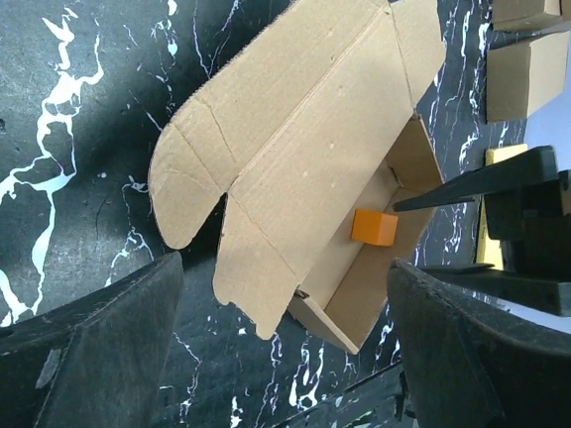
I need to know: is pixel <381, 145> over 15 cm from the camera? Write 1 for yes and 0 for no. 1
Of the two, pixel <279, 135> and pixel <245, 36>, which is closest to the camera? pixel <279, 135>
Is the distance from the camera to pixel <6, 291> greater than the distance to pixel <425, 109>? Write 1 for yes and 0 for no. 0
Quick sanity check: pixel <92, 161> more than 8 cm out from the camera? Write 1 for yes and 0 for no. 1
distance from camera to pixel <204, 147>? 17.4 cm
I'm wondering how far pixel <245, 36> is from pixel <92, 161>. 12.6 cm
